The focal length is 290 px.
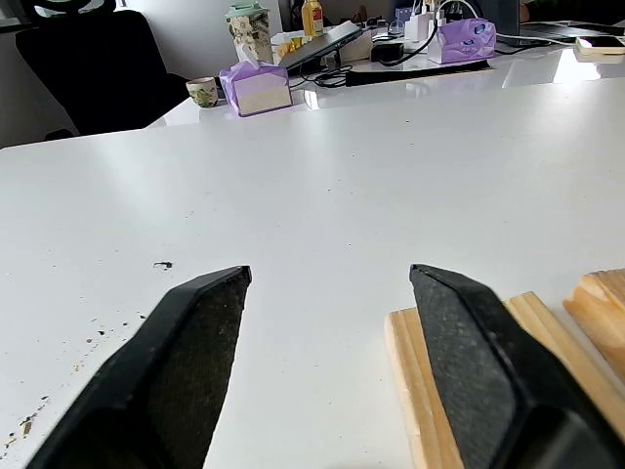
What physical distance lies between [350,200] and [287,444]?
20.1 cm

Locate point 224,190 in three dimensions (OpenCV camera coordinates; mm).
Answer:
(-103, -67, 312)

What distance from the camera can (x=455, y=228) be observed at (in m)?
0.226

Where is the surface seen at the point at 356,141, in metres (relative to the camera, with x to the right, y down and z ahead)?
(0.045, -0.145, 0.381)

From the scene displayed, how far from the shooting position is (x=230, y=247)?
0.235 m

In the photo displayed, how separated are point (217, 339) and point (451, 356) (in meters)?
0.059

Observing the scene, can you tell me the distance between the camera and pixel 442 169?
299mm

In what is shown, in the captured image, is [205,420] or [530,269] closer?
[205,420]

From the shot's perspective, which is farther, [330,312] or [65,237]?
[65,237]

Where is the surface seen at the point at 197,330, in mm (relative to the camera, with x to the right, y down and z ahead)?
(-28, 17, 67)

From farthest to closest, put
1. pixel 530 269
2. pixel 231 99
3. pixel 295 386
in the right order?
1. pixel 231 99
2. pixel 530 269
3. pixel 295 386

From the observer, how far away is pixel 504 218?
0.749 ft

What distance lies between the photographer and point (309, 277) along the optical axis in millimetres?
199

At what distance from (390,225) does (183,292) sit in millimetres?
190

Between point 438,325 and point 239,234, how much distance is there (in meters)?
0.200

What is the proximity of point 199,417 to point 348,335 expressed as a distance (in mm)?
103

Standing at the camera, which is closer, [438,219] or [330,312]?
[330,312]

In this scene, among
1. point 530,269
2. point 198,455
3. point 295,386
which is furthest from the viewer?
point 530,269

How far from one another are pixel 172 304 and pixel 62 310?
0.192 metres

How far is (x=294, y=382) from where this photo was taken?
14.3 centimetres

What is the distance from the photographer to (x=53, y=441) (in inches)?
1.74

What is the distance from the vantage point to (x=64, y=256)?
24.5 centimetres

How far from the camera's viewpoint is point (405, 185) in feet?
0.927
